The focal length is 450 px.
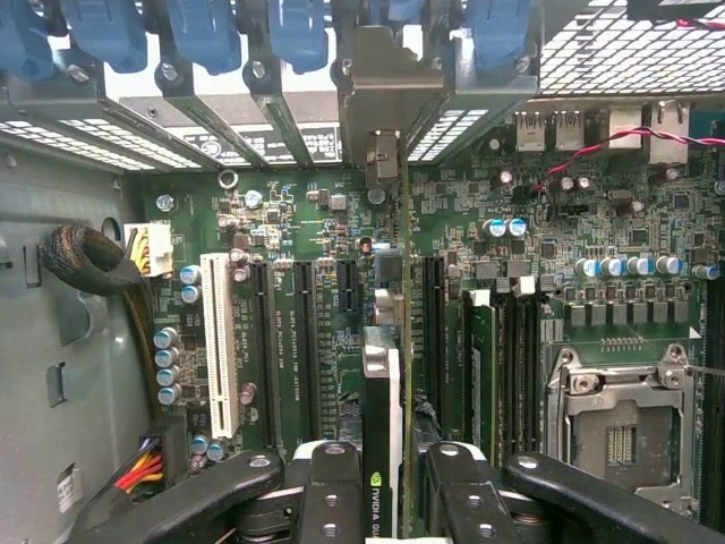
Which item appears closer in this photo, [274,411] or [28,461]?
[28,461]

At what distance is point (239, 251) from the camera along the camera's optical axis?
204 millimetres

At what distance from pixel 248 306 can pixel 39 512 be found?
0.353 feet

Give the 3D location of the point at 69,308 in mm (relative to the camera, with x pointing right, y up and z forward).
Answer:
(-109, -12, 164)

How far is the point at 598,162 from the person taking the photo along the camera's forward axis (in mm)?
211

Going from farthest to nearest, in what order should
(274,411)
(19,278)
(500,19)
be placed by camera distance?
1. (274,411)
2. (19,278)
3. (500,19)

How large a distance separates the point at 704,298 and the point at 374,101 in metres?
0.209

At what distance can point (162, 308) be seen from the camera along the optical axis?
0.214m

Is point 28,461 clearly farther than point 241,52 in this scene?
Yes

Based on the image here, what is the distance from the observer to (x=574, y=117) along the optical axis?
196mm

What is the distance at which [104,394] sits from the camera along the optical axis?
185 mm

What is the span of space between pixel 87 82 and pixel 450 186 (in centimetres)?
15.4

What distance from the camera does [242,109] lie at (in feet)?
0.385

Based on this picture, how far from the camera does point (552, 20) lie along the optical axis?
0.343ft

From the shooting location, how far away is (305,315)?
0.214 metres

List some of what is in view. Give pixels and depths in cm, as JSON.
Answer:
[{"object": "motherboard", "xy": [566, 227], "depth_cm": 21.7}, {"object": "gpu", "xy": [382, 455], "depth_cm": 11.5}, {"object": "processor socket", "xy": [617, 425], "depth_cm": 22.4}]

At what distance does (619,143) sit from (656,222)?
0.058m

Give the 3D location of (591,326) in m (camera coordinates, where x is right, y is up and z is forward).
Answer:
(0.115, -0.025, 0.221)
